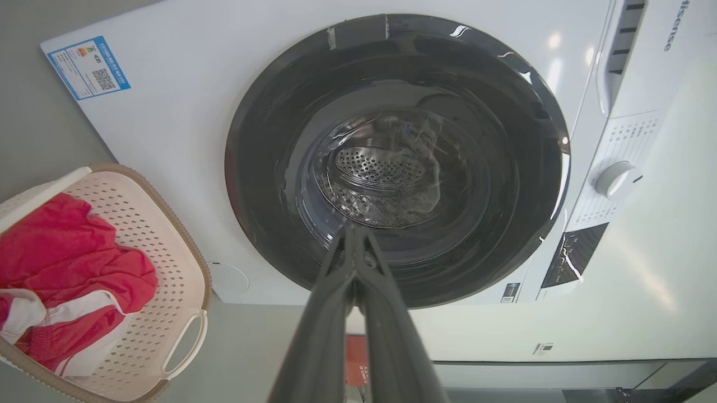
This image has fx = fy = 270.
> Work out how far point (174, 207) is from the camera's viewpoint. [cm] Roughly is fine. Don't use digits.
Fifty-four centimetres
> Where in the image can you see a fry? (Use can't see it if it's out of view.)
can't see it
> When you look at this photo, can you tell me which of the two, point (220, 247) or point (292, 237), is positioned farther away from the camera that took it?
Point (220, 247)
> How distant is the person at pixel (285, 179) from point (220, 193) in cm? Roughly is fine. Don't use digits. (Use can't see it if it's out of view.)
can't see it
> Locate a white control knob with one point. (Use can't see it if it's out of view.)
(616, 179)
